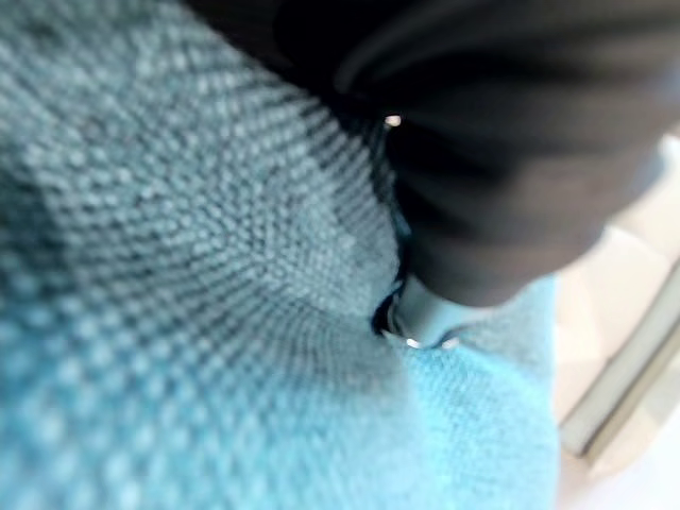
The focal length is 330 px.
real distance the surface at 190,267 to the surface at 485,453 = 9.5 centimeters
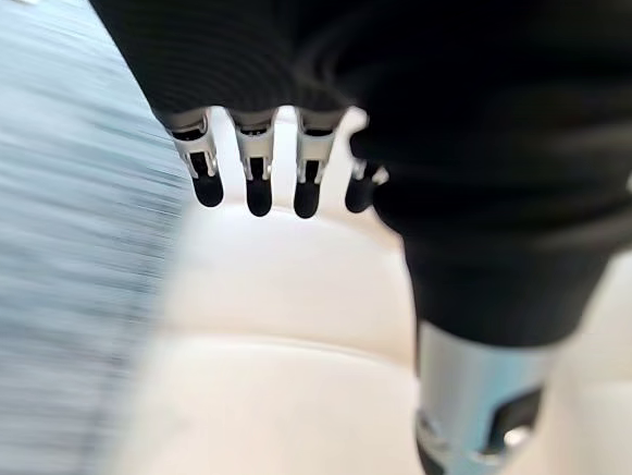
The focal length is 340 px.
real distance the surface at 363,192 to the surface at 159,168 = 68.6 centimeters
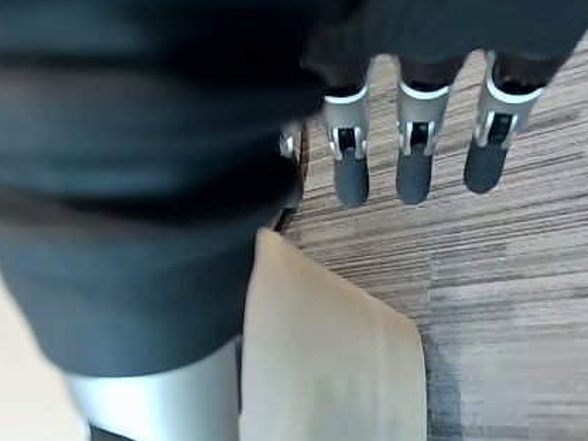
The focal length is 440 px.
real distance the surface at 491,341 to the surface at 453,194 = 23.4 centimeters
